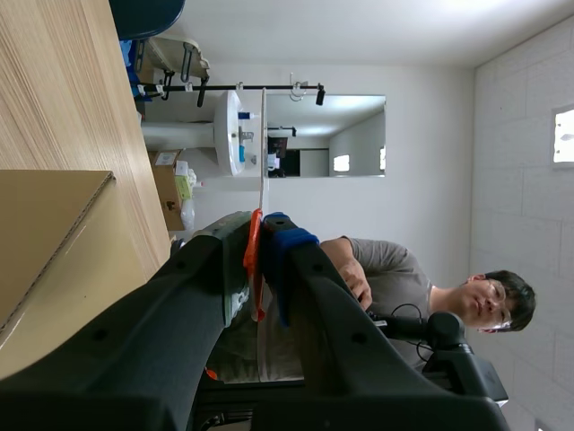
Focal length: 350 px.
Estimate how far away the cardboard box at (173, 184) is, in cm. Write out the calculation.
Real size ≈ 48.3 cm
Endpoints: (165, 151), (184, 229)
Size in pixels = √((184 − 165)² + (229 − 151)²) = 80 px
Distance = focal length × real size ÷ size in pixels = 350 × 48.3 ÷ 80 = 211.3 cm
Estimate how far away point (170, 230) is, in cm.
219.2
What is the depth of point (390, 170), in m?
2.480
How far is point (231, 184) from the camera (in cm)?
226.8
